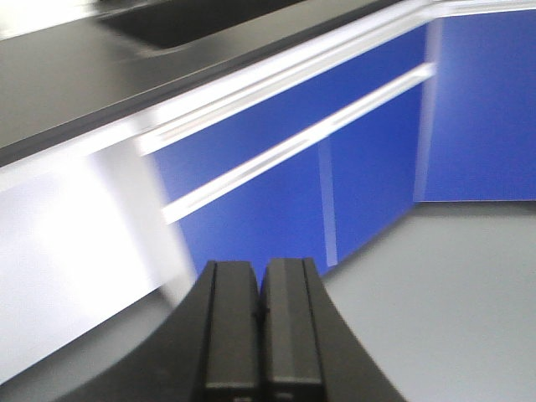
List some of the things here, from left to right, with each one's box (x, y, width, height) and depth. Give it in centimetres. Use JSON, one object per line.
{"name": "blue kitchen cabinet", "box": [153, 26, 273, 174], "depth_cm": 68.8}
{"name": "blue kitchen cabinet", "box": [178, 146, 149, 132], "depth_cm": 87.4}
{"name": "blue kitchen cabinet", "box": [329, 85, 93, 176], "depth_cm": 99.2}
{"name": "blue kitchen cabinet", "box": [416, 10, 120, 191], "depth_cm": 107.4}

